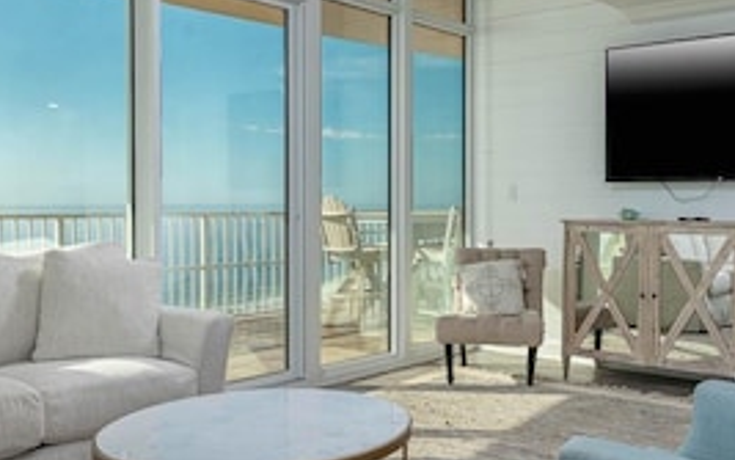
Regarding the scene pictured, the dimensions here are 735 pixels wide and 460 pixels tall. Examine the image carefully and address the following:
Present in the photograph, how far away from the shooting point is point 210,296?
4805 mm

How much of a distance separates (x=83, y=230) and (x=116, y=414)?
57.6 inches

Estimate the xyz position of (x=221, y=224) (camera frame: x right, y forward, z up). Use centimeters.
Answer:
(-78, 478, 2)

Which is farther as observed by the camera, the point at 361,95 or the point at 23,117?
the point at 361,95

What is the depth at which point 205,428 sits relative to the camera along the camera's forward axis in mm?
2375

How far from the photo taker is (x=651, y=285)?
15.6 ft

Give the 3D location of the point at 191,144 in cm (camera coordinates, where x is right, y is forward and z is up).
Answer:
(-90, 461, 44)

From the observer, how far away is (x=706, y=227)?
456 cm

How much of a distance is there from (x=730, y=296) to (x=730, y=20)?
5.78 ft

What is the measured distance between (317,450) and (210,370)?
1310mm

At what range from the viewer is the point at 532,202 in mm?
5961

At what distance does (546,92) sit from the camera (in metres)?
5.89

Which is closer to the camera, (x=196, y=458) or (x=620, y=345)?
(x=196, y=458)

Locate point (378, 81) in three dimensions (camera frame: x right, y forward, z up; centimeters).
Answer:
(10, 557, 96)

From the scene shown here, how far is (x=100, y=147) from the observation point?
428cm

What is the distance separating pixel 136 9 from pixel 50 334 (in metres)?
1.76

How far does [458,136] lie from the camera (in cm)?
617

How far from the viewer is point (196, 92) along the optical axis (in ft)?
15.3

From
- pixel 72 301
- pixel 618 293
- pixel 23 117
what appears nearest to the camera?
pixel 72 301

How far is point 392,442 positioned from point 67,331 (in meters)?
1.66

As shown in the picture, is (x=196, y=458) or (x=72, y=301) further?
(x=72, y=301)

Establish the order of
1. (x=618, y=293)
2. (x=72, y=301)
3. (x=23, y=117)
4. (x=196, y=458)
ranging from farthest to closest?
1. (x=618, y=293)
2. (x=23, y=117)
3. (x=72, y=301)
4. (x=196, y=458)

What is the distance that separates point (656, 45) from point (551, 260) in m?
1.60
